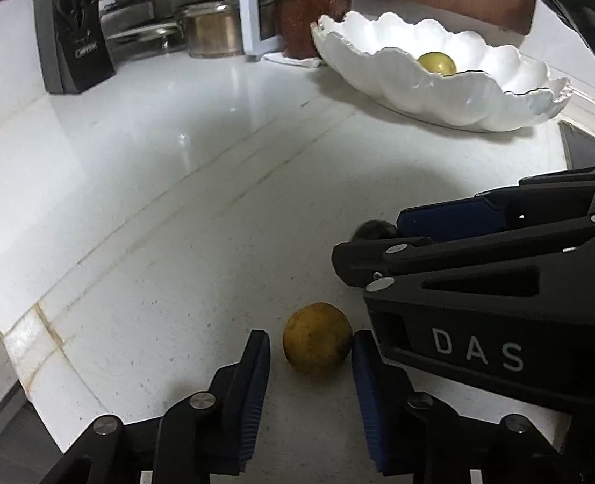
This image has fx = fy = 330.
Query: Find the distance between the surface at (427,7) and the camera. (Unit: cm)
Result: 37.1 cm
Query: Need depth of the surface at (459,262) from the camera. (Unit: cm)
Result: 7.2 cm
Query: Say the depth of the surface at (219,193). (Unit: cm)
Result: 19.9 cm
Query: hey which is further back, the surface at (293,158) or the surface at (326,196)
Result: The surface at (293,158)
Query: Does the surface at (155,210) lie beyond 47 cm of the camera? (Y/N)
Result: N
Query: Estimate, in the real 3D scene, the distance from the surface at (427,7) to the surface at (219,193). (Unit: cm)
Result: 43.3 cm
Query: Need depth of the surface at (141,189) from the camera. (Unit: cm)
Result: 20.7 cm
